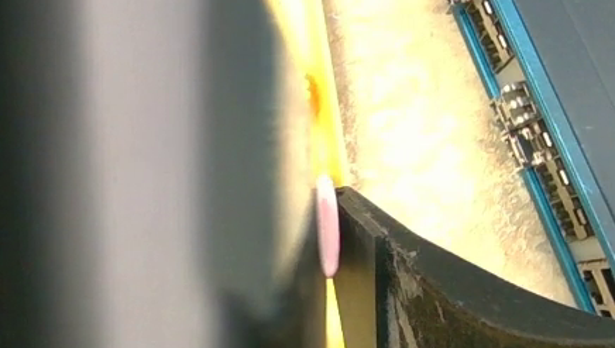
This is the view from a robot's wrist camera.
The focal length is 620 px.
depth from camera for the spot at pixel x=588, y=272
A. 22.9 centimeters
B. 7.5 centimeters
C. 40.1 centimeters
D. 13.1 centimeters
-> A. 22.9 centimeters
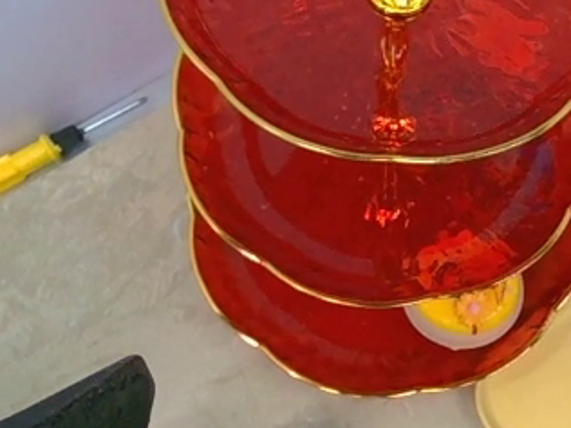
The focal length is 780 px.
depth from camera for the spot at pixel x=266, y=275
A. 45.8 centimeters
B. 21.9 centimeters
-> A. 45.8 centimeters
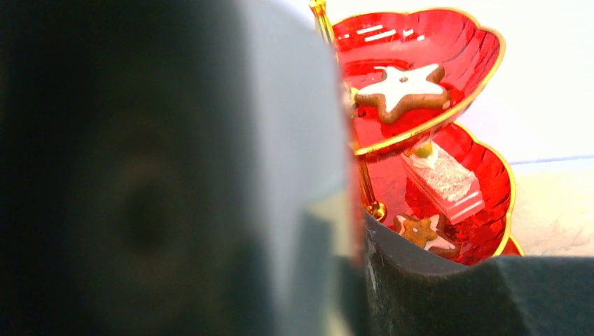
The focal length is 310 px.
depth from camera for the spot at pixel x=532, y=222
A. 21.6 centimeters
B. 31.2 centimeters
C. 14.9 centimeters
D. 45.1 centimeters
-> B. 31.2 centimeters
